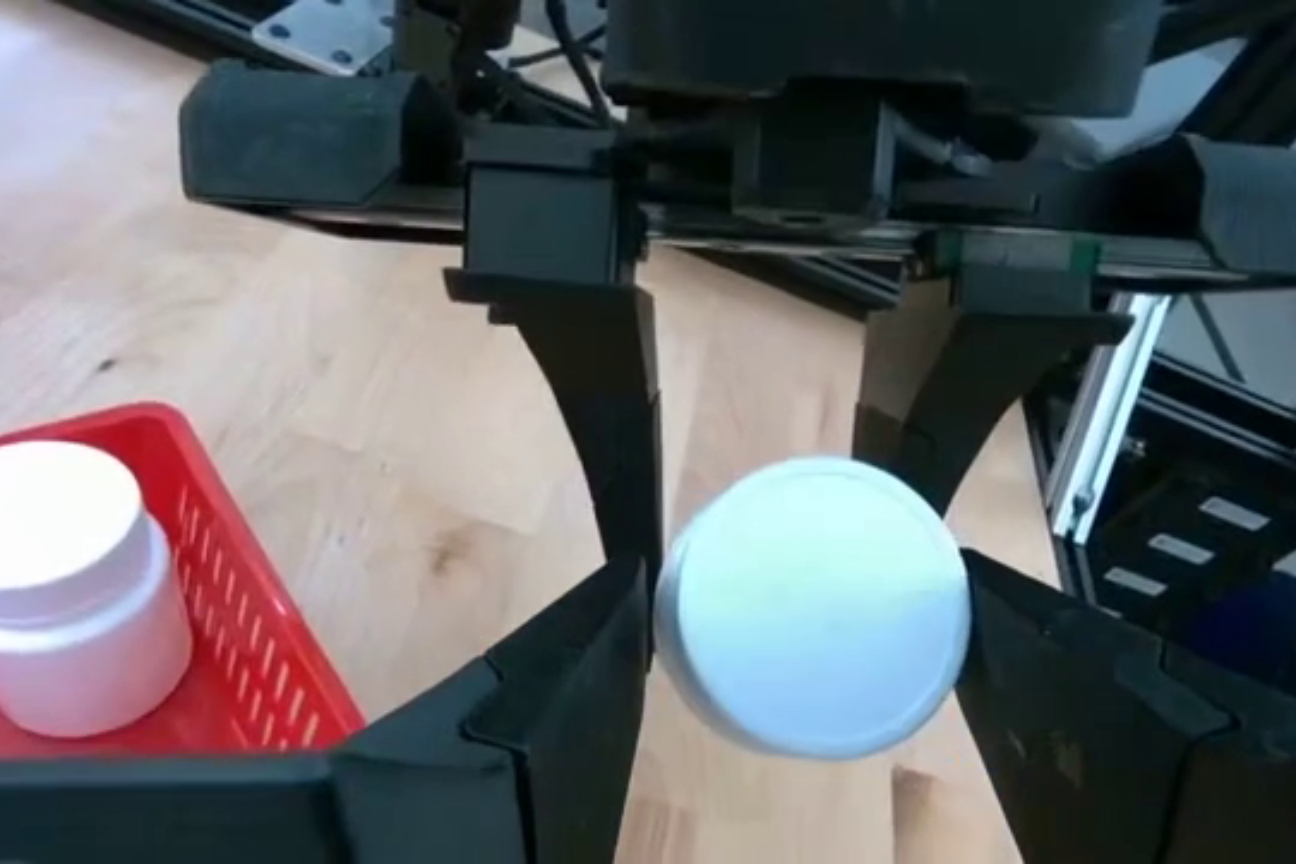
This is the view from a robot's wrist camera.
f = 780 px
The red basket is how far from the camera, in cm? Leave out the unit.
19.4
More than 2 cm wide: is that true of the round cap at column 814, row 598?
yes
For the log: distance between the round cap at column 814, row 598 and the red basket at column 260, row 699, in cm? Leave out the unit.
16.7
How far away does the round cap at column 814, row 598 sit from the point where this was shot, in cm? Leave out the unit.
9.6
